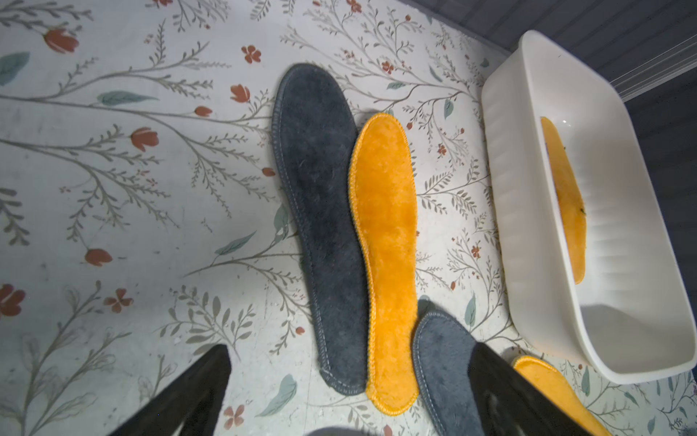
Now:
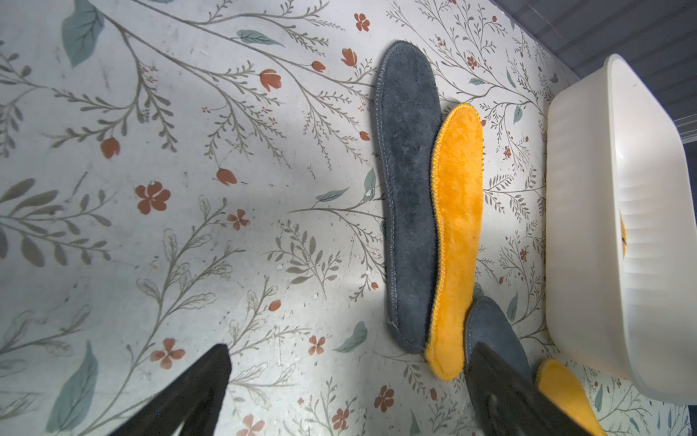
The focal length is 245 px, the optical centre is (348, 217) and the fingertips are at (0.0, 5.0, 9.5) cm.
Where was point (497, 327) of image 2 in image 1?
[450, 340]
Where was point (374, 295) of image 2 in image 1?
[300, 341]
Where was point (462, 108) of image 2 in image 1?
[377, 118]
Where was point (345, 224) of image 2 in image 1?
[255, 273]
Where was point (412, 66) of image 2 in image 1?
[313, 88]
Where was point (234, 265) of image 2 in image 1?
[118, 353]
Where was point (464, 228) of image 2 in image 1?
[394, 244]
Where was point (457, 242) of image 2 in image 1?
[388, 261]
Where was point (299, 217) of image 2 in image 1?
[196, 278]
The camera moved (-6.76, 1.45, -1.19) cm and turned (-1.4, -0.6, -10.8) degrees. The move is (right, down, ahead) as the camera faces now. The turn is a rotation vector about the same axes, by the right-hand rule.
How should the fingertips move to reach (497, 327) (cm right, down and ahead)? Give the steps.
Match in image 1: (450, 340)
Lens distortion: small
Without the rotation = (450, 340) rotated by (1.4, 0.6, 10.8) degrees = (428, 350)
Shift in x = 428 - 497 = -69 px
Pixels from centre = 428 - 348 = 80 px
Depth = (focal length · move right - pixels from centre · move ahead) / shift = (245 · (-6.76) - 80 · (-1.19)) / (-69) = (-1656.2 - (-95.2)) / (-69) = -1561 / (-69) = 22.6 cm
Right of the camera ≈ 13.7 cm
Down from the camera ≈ 9.5 cm
From the fingertips = (right, down, depth) - fingertips = (13.7, 9.5, 22.6) - (0.0, 5.0, 9.5) = (13.7, 4.5, 13.1) cm
Would the fingertips close on that exact spot? no
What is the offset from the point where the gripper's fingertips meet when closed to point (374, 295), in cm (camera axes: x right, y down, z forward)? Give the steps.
Match in image 1: (300, 341)
Lens distortion: small
Without the rotation = (300, 341) rotated by (1.4, 0.6, 10.8) degrees = (282, 323)
Shift in x = 282 - 374 = -92 px
Pixels from centre = 282 - 348 = -66 px
Depth = (focal length · move right - pixels from centre · move ahead) / shift = (245 · (-6.76) - (-66) · (-1.19)) / (-92) = (-1656.2 - 78.54) / (-92) = -1734.74 / (-92) = 18.9 cm
Right of the camera ≈ 2.0 cm
Down from the camera ≈ 5.6 cm
From the fingertips = (right, down, depth) - fingertips = (2.0, 5.6, 18.9) - (0.0, 5.0, 9.5) = (2.0, 0.6, 9.4) cm
Would the fingertips close on that exact spot? no
